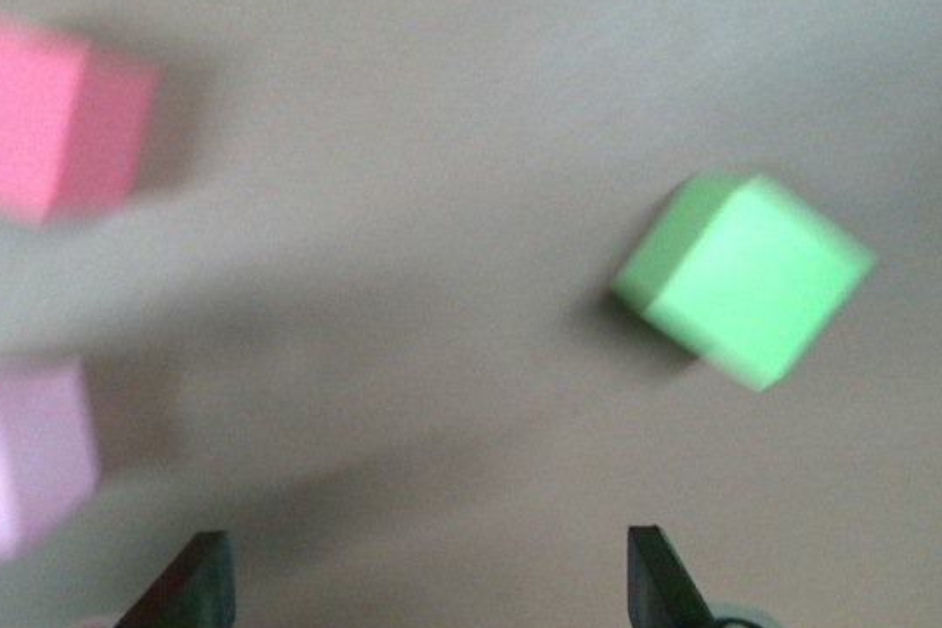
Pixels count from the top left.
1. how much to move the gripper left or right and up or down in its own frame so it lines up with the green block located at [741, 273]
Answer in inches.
4.4 inches to the right, 2.2 inches up
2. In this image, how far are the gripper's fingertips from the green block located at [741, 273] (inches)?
6.1 inches
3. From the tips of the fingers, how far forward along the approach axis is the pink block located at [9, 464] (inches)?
4.3 inches
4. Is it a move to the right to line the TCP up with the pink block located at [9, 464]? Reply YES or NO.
NO
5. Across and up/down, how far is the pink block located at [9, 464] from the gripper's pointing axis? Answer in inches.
7.1 inches to the left, 0.9 inches down
